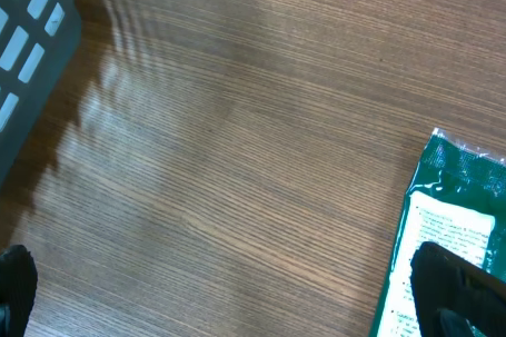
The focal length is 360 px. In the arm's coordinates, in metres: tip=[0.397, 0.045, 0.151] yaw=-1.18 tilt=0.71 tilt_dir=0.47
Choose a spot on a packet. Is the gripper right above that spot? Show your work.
Packet: at (488, 207)
Going straight down, the gripper lands at: (238, 244)
Gap right in the picture ≈ 0.164 m
Gap up in the picture ≈ 0.025 m
Picture right, in the arm's axes = (cos(yaw), sin(yaw)) = (cos(-1.18), sin(-1.18)) = (0.381, -0.925)
Picture up, in the arm's axes = (-sin(yaw), cos(yaw)) = (0.925, 0.381)
Move = gap right × picture right + gap up × picture up = 0.164 × (0.381, -0.925) + 0.025 × (0.925, 0.381) = (0.086, -0.142) m
Goal = tip + move = (0.397, 0.045) + (0.086, -0.142) = (0.483, -0.097) m
Length of the move = √(0.086² + (-0.142)²) = 0.166 m
Lined up (within 0.02 m)? 0.166 ≥ 0.02, so no
